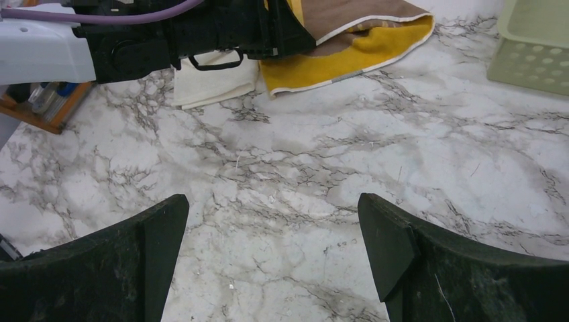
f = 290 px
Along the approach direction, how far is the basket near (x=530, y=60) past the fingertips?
195 mm
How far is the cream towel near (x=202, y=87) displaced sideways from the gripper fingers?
left 131 mm
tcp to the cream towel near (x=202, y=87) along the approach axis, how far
329 mm
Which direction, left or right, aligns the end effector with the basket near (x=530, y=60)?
right
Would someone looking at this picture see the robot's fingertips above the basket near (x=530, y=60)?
no
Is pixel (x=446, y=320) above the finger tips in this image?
no
